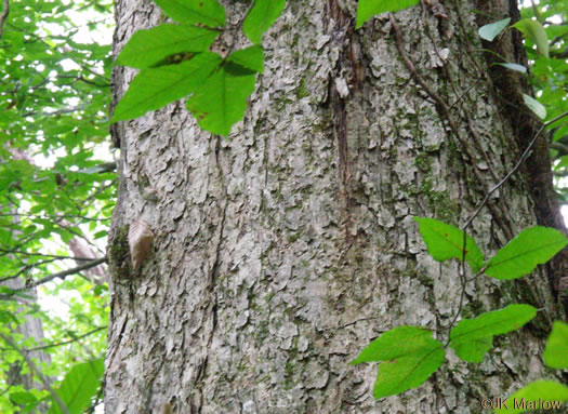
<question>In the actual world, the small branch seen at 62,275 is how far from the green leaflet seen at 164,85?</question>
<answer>About 1345 mm apart.</answer>
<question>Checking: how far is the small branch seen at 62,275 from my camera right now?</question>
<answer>I'd say 1979 mm.</answer>
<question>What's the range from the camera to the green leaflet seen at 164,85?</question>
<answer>Its depth is about 739 mm.</answer>
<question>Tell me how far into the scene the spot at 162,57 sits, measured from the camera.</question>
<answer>The spot at 162,57 sits about 738 mm away.</answer>
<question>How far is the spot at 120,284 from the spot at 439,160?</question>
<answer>I get 481 mm.</answer>
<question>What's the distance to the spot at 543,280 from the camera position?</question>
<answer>About 1076 mm.</answer>
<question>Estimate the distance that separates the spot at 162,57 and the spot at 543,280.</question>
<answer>It's about 621 mm.</answer>
